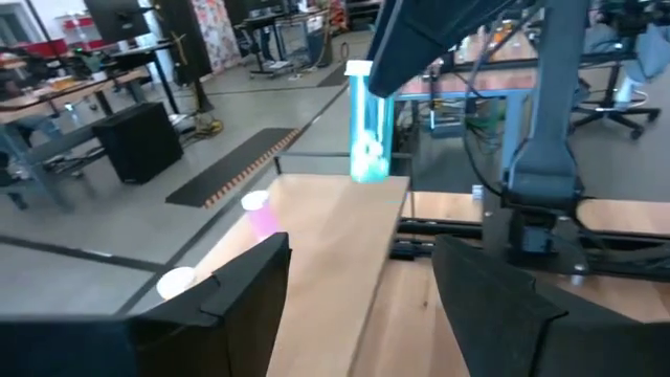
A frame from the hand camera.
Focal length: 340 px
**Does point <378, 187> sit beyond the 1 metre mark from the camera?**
Nope.

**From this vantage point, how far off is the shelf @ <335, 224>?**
Roughly 0.39 metres.

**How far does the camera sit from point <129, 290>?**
Roughly 1.86 metres.

